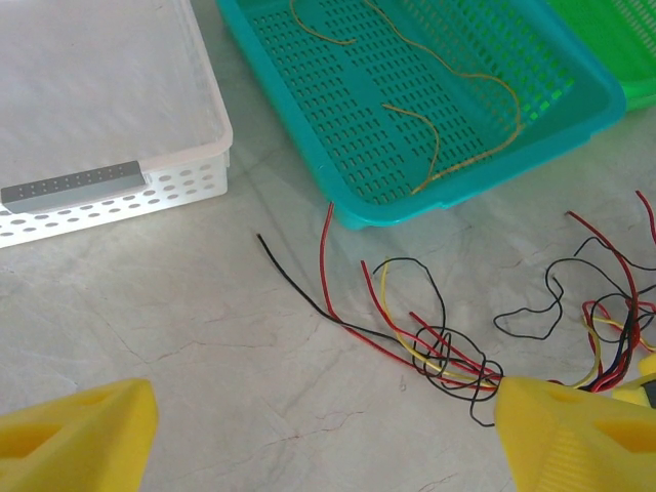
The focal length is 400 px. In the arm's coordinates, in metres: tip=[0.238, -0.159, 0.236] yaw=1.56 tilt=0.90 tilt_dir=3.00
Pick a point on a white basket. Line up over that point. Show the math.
White basket: at (108, 82)
Going straight down, the gripper lands at: (273, 421)
Offset right in the image ≈ -0.169 m
Offset up in the image ≈ 0.289 m
Image right, in the arm's axes = (cos(yaw), sin(yaw)) = (cos(1.56), sin(1.56)) = (0.011, 1.000)
Image up, in the arm's axes = (-sin(yaw), cos(yaw)) = (-1.000, 0.011)
Move = offset right × image right + offset up × image up = -0.169 × (0.011, 1.000) + 0.289 × (-1.000, 0.011) = (-0.291, -0.166) m
Target = tip + move = (0.238, -0.159) + (-0.291, -0.166) = (-0.053, -0.325) m
Length of the move = √((-0.291)² + (-0.166)²) = 0.335 m
Lined up already (within 0.02 m)? 0.335 ≥ 0.02, so no
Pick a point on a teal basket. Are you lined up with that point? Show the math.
Teal basket: at (367, 153)
Going straight down, the gripper lands at: (273, 421)
Offset right in the image ≈ 0.076 m
Offset up in the image ≈ 0.235 m
Image right, in the arm's axes = (cos(yaw), sin(yaw)) = (cos(1.56), sin(1.56)) = (0.011, 1.000)
Image up, in the arm's axes = (-sin(yaw), cos(yaw)) = (-1.000, 0.011)
Move = offset right × image right + offset up × image up = 0.076 × (0.011, 1.000) + 0.235 × (-1.000, 0.011) = (-0.234, 0.079) m
Target = tip + move = (0.238, -0.159) + (-0.234, 0.079) = (0.004, -0.080) m
Length of the move = √((-0.234)² + 0.079²) = 0.247 m
Lined up (within 0.02 m)? 0.247 ≥ 0.02, so no
